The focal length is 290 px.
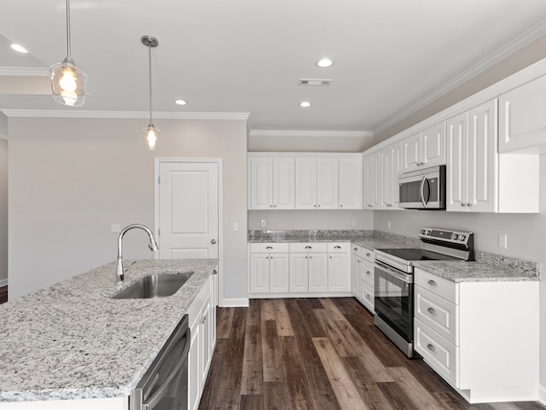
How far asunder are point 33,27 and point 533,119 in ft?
11.5

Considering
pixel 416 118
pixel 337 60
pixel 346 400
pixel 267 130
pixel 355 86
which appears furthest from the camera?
pixel 267 130

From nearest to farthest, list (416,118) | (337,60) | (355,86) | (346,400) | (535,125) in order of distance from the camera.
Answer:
(535,125), (346,400), (337,60), (355,86), (416,118)

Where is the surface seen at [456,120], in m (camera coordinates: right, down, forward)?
(1.62, -0.75, 2.58)

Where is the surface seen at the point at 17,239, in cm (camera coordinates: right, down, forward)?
(-352, 48, 403)

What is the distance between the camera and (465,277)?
214 cm

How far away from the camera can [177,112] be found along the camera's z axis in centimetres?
412

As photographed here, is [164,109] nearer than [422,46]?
No

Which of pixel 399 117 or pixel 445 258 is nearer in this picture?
pixel 445 258

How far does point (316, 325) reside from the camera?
3.52 metres

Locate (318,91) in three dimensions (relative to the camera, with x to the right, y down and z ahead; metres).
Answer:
(0.51, -1.29, 3.34)

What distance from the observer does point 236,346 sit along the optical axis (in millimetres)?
3025

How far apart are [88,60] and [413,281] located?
359 centimetres

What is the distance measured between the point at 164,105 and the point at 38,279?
2.99 metres

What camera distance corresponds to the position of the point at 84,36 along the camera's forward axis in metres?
2.25

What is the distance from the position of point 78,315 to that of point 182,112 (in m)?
3.29

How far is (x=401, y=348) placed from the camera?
2.87m

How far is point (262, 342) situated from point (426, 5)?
3.21m

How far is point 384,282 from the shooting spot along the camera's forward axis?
10.7ft

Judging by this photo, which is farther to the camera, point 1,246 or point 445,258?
point 1,246

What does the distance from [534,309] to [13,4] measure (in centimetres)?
414

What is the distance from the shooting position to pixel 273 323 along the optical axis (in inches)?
142

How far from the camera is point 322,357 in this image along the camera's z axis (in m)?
2.80
